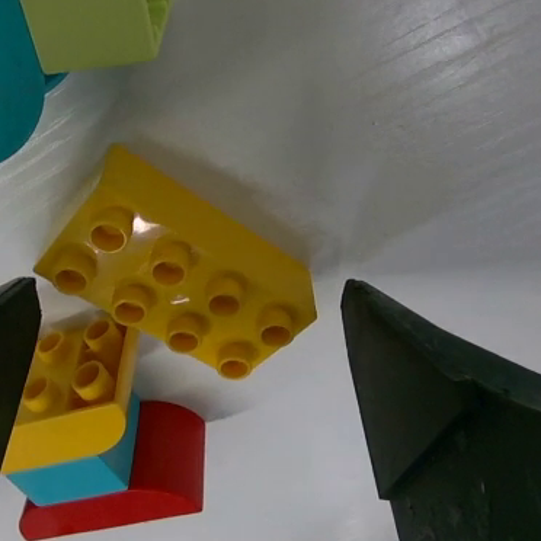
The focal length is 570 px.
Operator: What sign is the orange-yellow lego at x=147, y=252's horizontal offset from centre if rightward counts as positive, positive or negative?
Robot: Negative
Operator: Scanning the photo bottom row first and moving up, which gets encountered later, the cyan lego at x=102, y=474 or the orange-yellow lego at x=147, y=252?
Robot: The orange-yellow lego
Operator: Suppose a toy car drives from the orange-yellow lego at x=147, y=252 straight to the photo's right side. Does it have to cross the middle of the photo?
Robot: Yes
